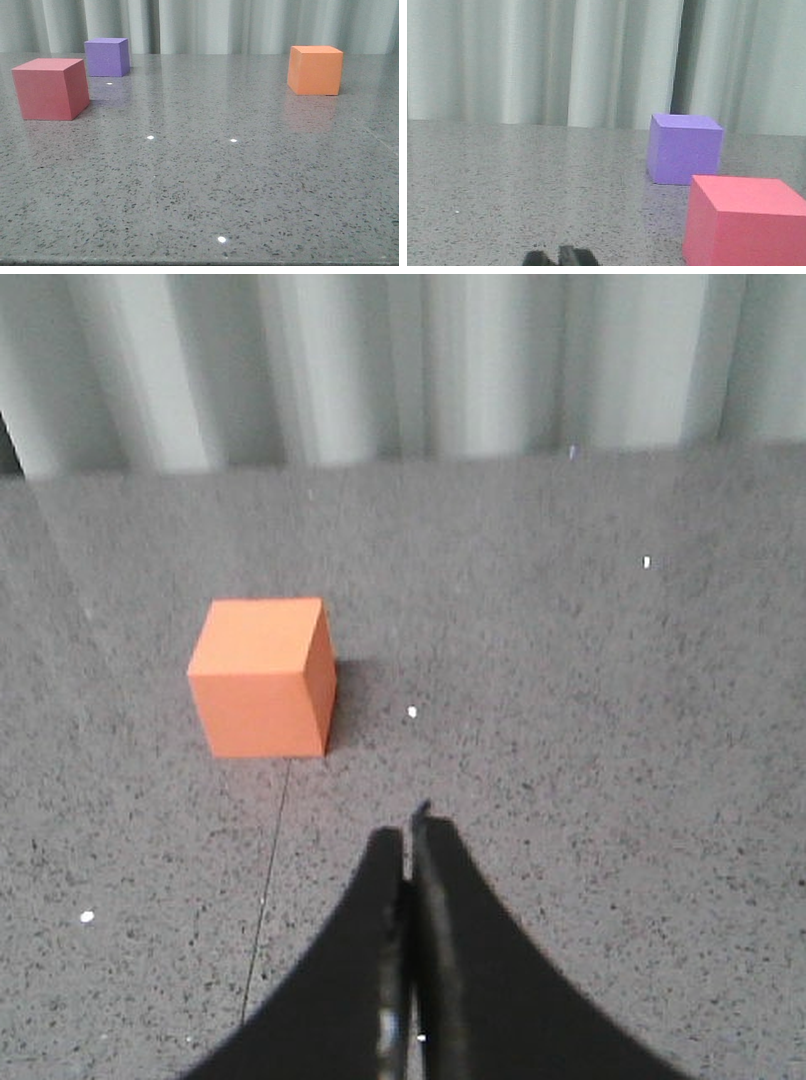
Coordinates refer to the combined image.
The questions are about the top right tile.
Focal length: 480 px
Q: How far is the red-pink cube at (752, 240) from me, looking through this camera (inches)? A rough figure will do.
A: 11 inches.
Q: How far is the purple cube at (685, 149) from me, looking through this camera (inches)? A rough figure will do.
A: 19 inches.
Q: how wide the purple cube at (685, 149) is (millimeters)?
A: 73 millimeters.
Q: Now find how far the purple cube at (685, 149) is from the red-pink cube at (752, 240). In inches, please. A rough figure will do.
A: 8 inches.
